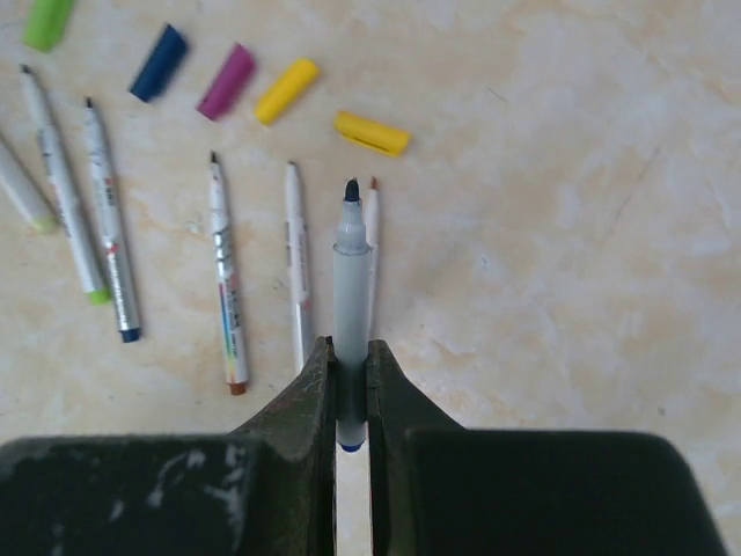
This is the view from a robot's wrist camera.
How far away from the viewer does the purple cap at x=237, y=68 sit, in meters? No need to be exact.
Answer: 0.24 m
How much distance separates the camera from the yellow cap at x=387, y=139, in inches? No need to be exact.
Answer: 10 in
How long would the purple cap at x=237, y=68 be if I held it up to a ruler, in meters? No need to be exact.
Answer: 0.04 m
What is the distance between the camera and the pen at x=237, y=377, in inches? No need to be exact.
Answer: 10 in
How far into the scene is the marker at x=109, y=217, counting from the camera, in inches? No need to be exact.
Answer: 10 in
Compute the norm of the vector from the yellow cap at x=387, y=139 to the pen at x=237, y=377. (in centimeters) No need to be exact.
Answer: 15 cm
